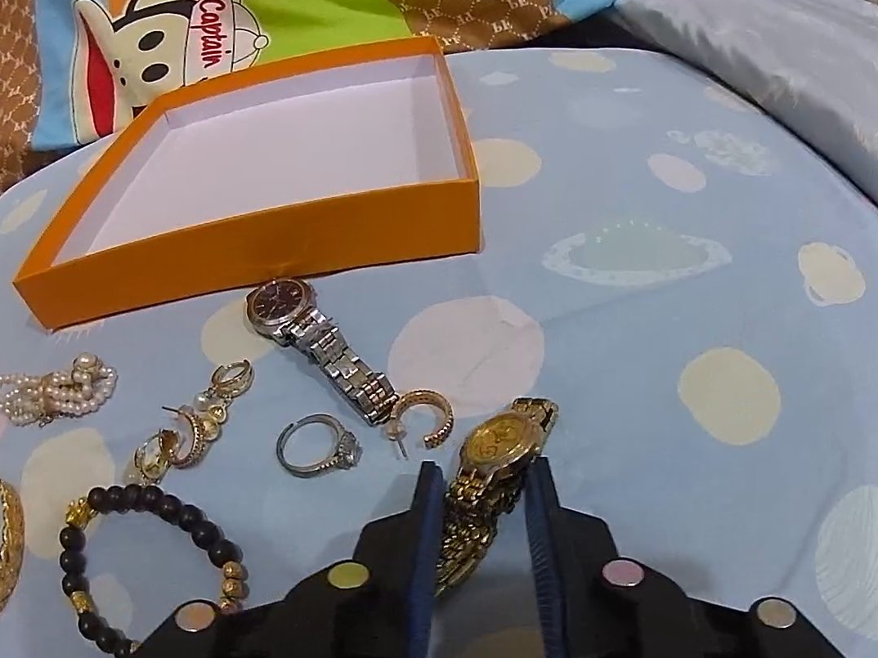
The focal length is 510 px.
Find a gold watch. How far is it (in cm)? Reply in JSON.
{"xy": [499, 449], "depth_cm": 12.6}
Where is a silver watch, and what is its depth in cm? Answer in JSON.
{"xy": [280, 309], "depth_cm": 16.4}
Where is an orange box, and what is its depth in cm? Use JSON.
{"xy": [330, 161], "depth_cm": 24.0}
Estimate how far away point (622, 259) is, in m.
0.183
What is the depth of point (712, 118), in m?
0.268
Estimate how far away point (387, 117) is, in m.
0.272
